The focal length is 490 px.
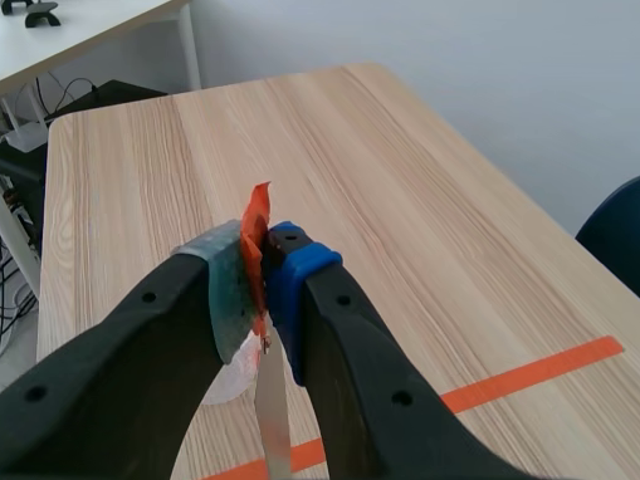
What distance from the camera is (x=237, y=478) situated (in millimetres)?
395

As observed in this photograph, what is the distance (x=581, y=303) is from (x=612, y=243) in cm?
14.8

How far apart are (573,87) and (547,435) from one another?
80.8cm

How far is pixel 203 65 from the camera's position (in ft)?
4.597

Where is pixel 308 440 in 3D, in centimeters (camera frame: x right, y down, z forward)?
(-1.0, 16.9, 41.6)

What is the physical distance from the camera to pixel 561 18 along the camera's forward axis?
0.916 metres

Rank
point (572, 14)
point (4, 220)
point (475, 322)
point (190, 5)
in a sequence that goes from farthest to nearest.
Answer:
point (190, 5) → point (4, 220) → point (572, 14) → point (475, 322)

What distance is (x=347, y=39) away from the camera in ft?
3.777

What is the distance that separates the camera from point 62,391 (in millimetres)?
64

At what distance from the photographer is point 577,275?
545 mm

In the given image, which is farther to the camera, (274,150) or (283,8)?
(283,8)

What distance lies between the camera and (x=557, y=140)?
42.48 inches

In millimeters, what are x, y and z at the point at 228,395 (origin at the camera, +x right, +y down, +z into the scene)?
(-83, 140, 443)

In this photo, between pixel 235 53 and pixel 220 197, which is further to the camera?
pixel 235 53

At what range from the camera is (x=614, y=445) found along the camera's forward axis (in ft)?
1.352

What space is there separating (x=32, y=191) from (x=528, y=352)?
1133 millimetres

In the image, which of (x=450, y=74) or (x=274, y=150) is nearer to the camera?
(x=274, y=150)

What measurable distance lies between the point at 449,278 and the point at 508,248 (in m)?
0.090

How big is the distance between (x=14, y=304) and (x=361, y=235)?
130.4 centimetres

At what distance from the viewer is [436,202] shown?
0.637 metres

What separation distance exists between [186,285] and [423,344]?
421 millimetres

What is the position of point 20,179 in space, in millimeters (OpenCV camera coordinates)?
(-708, -144, 1133)

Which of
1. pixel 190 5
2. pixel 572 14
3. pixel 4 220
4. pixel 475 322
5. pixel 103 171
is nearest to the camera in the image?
pixel 475 322
